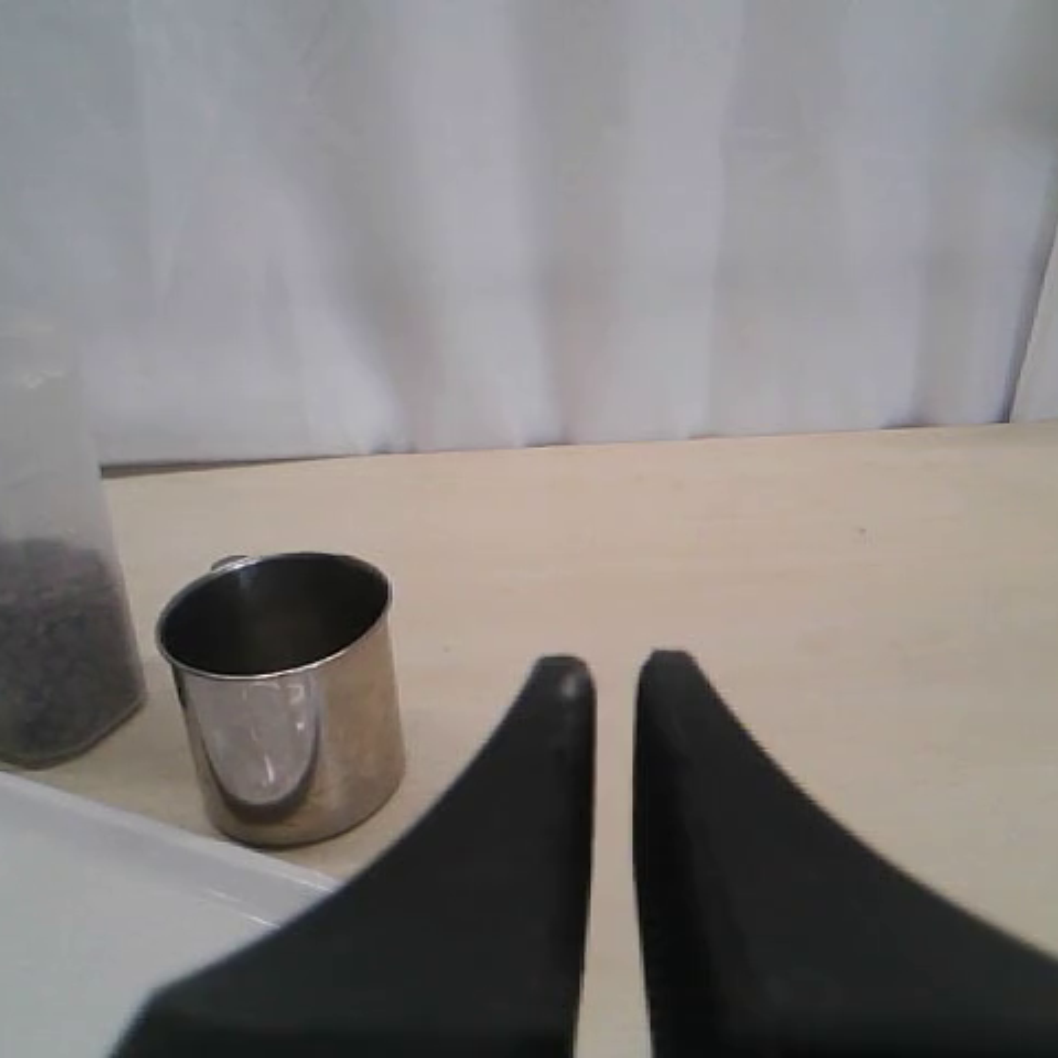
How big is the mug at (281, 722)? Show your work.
True span ≈ 10.9 cm
Endpoints: (269, 556), (291, 842)
Span in pixels = sqrt((291 - 269)^2 + (842 - 556)^2) = 287 px
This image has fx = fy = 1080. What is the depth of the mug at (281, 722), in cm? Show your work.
Depth = focal length * true span / span in pixels = 1080 * 10.9 / 287 = 41.0 cm
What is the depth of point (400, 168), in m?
0.640
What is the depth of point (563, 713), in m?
0.099
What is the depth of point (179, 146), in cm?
62.9
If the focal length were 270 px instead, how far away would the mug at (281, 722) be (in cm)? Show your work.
Depth = focal length * true span / span in pixels = 270 * 10.9 / 287 = 10.3 cm
